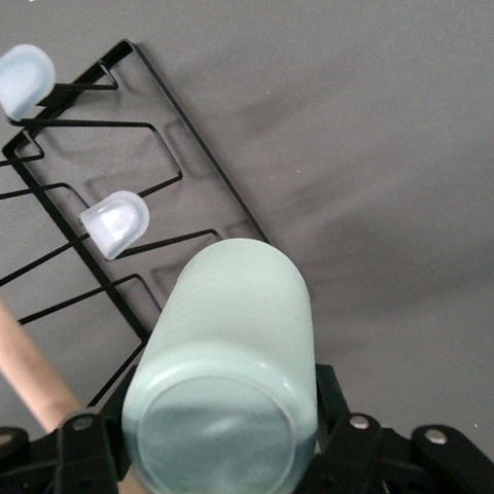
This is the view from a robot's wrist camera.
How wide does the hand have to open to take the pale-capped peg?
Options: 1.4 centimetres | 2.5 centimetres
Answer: 2.5 centimetres
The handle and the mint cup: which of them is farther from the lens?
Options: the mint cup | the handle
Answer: the handle
